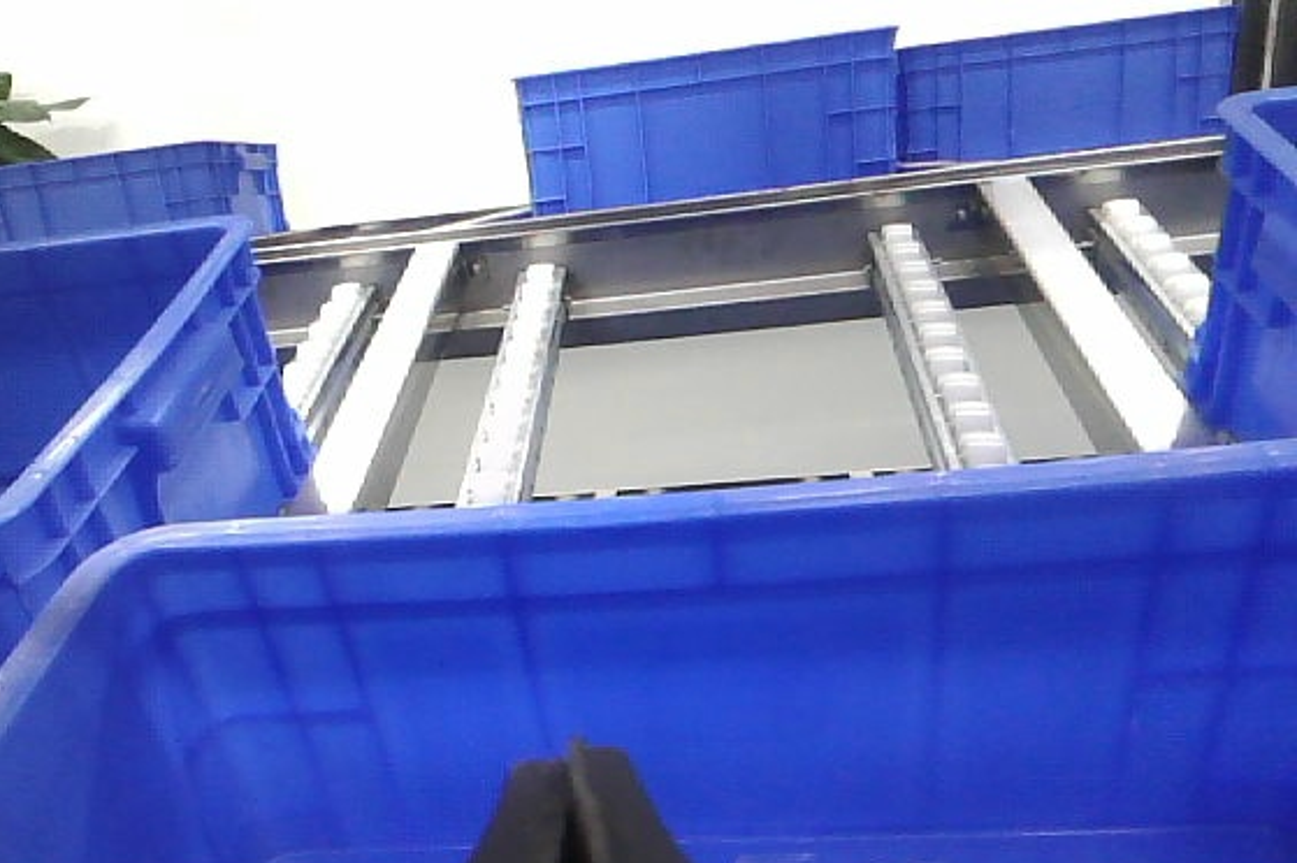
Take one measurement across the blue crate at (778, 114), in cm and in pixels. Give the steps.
Real size ~ 42.8 cm
Edges: (527, 149), (894, 99)
Size in pixels = sqrt((894 - 527)**2 + (149 - 99)**2) = 370 px
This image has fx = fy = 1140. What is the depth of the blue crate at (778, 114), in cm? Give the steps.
Depth = focal length * real size / size in pixels = 1140 * 42.8 / 370 = 131.9 cm
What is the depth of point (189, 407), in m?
0.563
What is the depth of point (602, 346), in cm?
103.7
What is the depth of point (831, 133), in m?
1.340
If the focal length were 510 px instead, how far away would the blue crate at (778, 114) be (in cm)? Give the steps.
Depth = focal length * real size / size in pixels = 510 * 42.8 / 370 = 59.0 cm
